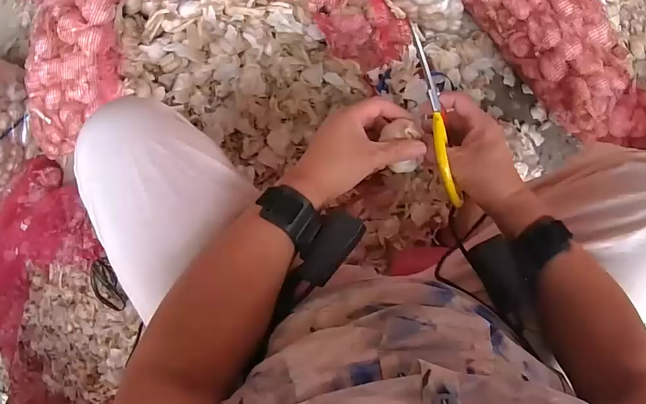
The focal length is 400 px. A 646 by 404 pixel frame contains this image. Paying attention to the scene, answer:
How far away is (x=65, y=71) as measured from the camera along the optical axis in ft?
1.781

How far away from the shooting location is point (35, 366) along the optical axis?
0.773 meters

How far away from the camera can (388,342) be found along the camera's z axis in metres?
0.259

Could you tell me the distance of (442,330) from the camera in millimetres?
267

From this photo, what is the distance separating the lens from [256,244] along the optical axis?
0.339 m

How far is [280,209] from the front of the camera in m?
0.347

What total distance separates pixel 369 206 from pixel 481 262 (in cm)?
30.9

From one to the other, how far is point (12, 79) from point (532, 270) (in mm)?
978

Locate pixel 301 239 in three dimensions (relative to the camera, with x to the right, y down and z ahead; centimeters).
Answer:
(-1.9, 3.3, 36.0)

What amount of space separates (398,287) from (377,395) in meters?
0.157

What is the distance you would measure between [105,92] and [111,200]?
12.75 inches

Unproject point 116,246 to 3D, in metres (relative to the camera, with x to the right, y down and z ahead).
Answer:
(-0.198, 0.037, 0.348)

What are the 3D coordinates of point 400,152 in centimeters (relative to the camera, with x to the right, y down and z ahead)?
(7.4, -4.9, 38.7)

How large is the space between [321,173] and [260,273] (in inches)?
4.13

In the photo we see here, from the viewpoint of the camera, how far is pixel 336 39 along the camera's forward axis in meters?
0.659

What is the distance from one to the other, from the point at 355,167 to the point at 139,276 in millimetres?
228

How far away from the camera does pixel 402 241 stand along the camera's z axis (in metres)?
0.625

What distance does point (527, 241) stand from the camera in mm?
315
